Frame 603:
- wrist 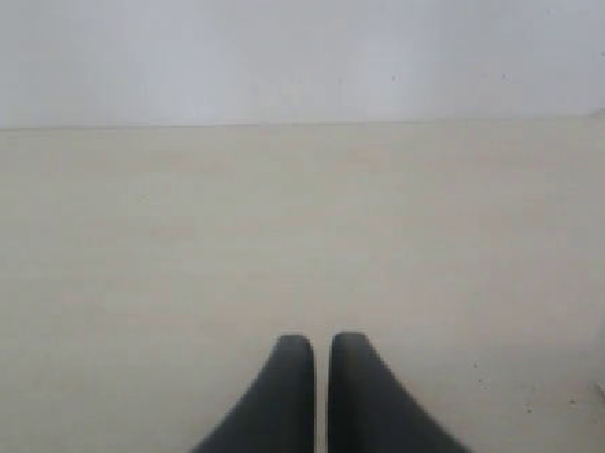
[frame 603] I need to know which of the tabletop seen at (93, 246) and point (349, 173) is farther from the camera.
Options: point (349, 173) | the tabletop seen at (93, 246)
point (349, 173)

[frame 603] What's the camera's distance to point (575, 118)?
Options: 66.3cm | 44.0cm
66.3cm

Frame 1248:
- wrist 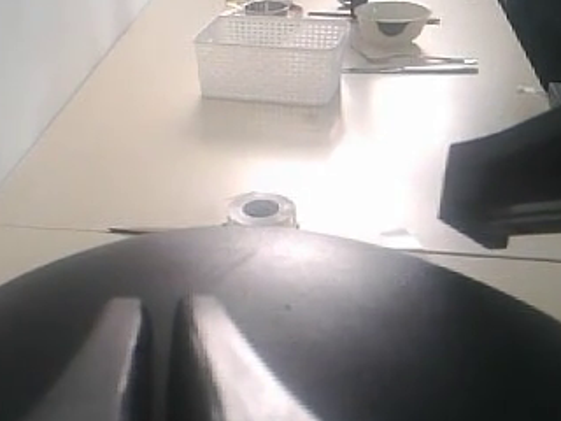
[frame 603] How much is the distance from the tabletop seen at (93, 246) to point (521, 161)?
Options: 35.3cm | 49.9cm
35.3cm

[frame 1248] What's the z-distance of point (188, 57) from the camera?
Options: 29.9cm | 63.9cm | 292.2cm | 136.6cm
136.6cm

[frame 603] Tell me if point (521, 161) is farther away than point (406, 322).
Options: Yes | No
Yes

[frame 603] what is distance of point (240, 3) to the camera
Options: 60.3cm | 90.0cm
60.3cm

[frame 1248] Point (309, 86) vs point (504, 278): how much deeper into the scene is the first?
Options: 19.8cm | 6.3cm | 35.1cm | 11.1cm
35.1cm

